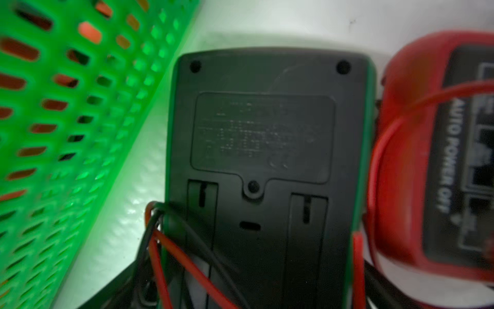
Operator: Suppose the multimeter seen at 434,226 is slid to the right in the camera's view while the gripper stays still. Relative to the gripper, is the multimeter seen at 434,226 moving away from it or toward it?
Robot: Away from it.
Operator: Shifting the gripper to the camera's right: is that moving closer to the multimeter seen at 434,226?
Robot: Yes.
